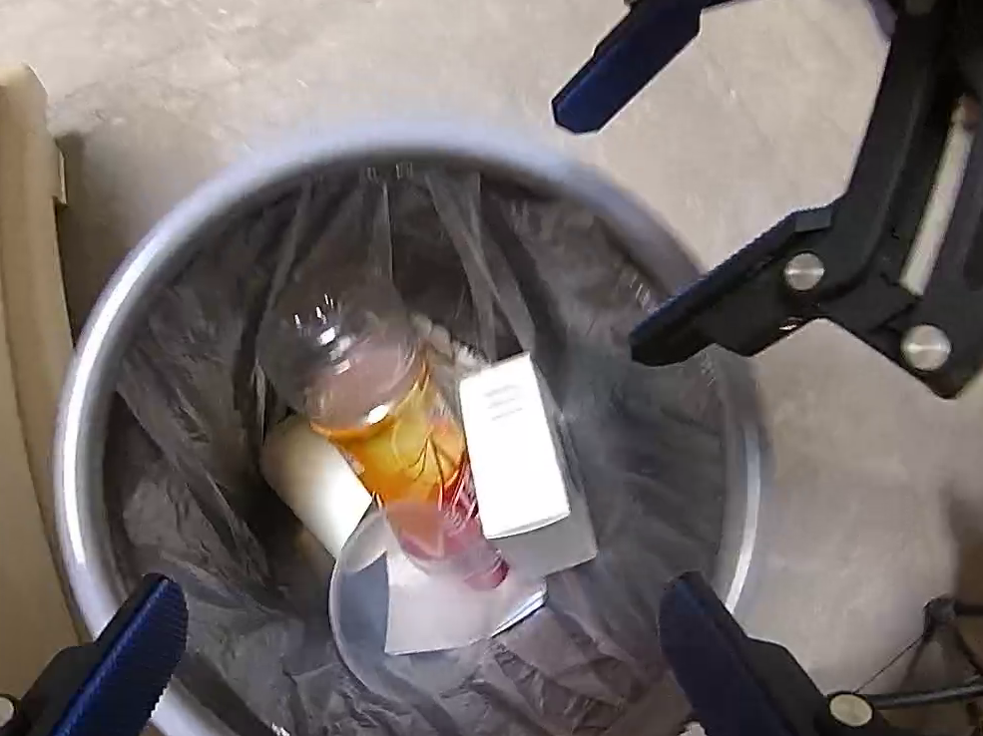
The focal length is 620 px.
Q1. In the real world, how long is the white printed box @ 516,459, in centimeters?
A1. About 10.7 cm

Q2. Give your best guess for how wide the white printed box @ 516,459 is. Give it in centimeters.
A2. About 4.5 cm

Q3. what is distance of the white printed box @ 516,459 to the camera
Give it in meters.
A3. About 0.284 m

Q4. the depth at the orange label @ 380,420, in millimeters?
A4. About 265 mm

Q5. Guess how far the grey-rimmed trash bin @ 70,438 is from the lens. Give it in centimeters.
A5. About 17.8 cm

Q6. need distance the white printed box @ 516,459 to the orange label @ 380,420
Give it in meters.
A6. About 0.066 m

